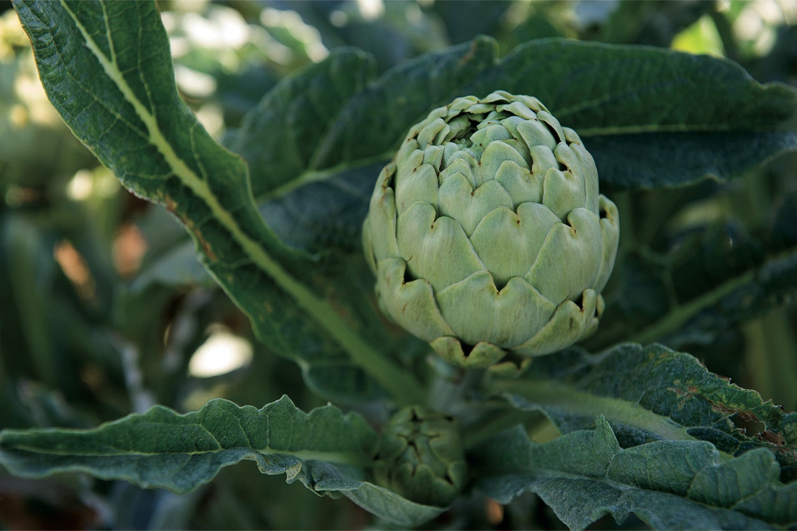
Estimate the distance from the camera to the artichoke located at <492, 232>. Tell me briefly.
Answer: About 40.4 centimeters.
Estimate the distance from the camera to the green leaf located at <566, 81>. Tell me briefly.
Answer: About 48.6 centimeters.
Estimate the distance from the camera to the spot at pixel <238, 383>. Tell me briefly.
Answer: About 70.1 centimeters.
